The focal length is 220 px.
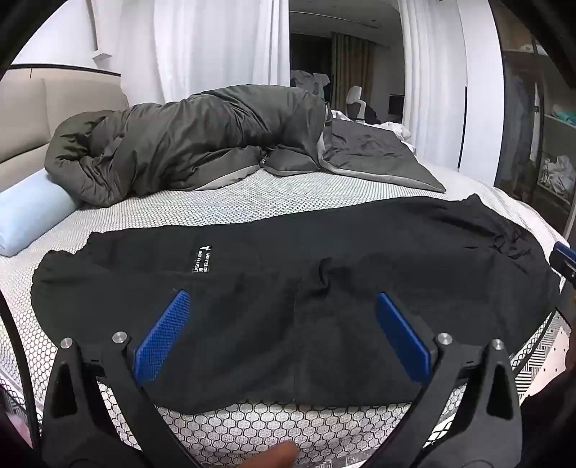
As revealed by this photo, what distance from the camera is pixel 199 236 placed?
372mm

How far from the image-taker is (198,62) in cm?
170.0

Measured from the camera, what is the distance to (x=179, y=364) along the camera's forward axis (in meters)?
0.15

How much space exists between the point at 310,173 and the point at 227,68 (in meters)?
1.91

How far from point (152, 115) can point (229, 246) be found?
22.34 inches

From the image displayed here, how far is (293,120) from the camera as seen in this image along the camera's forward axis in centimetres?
78.3

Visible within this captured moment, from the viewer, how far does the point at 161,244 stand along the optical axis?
1.112 feet

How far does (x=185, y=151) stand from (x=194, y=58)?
1989 millimetres

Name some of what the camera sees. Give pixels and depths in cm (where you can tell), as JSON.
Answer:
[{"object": "blue pillow", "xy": [32, 215]}, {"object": "headboard", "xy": [43, 118]}, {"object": "black pants", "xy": [274, 288]}, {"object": "white label", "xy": [202, 259], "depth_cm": 31.4}, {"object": "bed", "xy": [223, 201], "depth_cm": 55.0}, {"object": "grey duvet", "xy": [172, 151], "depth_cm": 57.8}]

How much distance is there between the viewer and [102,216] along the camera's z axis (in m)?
0.45

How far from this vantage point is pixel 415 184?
632 mm

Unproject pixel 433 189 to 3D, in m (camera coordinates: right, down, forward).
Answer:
(0.503, -0.144, 0.599)

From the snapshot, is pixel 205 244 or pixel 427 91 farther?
pixel 427 91

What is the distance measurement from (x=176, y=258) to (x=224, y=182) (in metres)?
0.43

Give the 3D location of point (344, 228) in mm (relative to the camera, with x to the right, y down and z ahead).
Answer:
(112, -9, 386)

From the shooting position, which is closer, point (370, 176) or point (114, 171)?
point (114, 171)

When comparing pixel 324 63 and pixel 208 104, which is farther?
pixel 324 63

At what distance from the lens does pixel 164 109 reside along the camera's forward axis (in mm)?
588
